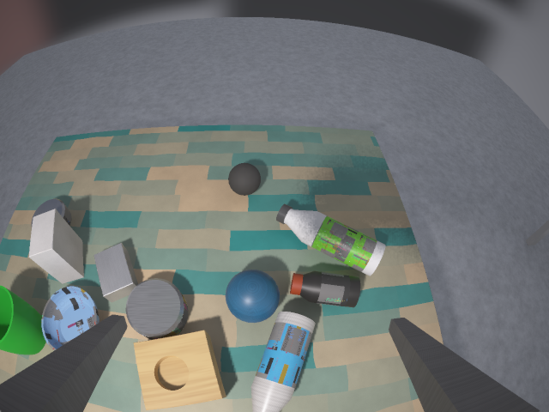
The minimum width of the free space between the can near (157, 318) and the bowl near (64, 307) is 5 centimeters.
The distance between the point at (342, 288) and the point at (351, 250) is 6 centimeters.
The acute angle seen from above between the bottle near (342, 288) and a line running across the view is 9 degrees.
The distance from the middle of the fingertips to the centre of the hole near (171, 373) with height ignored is 10 centimeters.
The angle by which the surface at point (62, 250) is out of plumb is 0 degrees.
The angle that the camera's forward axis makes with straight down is 37 degrees.
